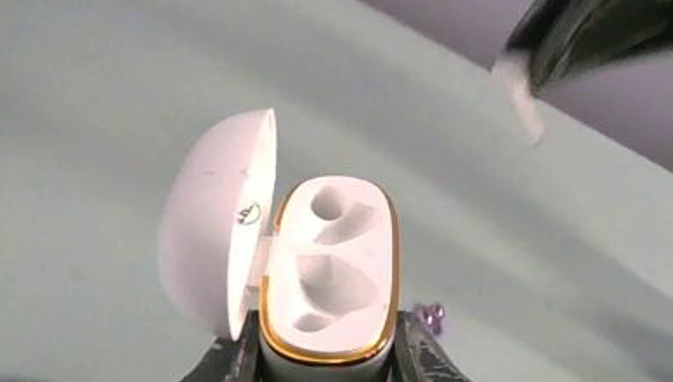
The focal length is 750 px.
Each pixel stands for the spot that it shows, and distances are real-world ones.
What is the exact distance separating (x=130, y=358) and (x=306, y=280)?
351mm

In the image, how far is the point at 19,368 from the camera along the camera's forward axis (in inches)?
16.62

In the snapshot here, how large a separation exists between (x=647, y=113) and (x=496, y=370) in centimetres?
42.4

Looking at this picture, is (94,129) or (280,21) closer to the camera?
(94,129)

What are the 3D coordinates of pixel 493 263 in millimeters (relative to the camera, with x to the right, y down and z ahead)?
(127, 59, 601)

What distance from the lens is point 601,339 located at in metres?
0.580

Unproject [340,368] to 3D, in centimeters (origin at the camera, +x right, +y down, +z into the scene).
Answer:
(0.1, 2.8, 11.5)

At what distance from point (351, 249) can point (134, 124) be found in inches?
19.14

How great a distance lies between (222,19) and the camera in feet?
2.370

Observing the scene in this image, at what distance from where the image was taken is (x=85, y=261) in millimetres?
486

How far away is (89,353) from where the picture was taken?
1.452 ft

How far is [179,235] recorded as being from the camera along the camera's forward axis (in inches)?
4.75

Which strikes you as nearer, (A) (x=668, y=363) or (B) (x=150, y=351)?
(B) (x=150, y=351)

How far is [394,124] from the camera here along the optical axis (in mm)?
688

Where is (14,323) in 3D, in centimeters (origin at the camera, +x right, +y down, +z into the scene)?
(-19.2, 7.9, 44.1)

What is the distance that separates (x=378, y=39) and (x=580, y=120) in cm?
25.9

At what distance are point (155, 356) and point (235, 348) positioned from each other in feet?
1.156

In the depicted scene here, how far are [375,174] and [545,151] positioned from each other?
0.200 meters

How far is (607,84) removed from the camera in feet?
2.686

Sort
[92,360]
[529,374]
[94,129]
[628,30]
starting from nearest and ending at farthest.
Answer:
[628,30] → [92,360] → [529,374] → [94,129]

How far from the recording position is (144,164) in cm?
56.1

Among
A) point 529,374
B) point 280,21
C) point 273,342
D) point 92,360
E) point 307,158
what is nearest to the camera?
point 273,342

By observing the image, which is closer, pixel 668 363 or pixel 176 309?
pixel 176 309
